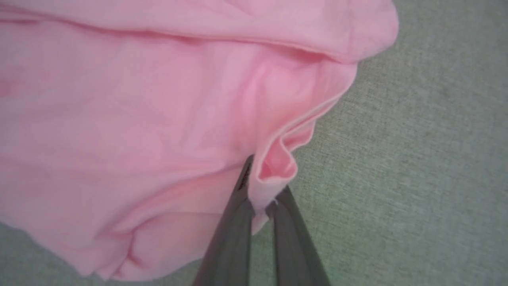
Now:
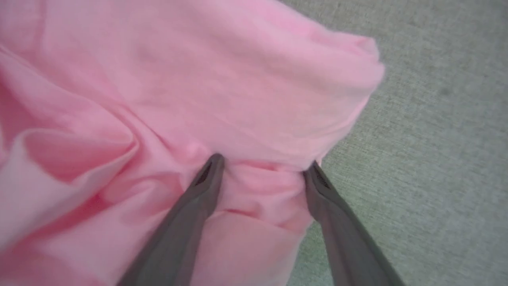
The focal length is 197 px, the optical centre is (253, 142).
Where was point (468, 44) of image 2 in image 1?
[348, 246]
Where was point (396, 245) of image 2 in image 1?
out of view
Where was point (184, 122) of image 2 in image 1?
out of view
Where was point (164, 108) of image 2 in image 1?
out of view
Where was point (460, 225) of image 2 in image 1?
out of view
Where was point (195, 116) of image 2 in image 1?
out of view
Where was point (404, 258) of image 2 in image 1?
out of view
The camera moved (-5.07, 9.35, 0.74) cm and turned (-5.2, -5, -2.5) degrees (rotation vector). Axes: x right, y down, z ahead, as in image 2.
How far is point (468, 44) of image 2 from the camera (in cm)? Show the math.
Match in image 1: (348, 246)
Lens distortion: too large to triangulate
Depth by eye ≈ 9.0 cm
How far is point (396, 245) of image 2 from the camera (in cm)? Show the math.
Match in image 1: out of view, so can't triangulate
Depth by eye ≈ 9.5 cm
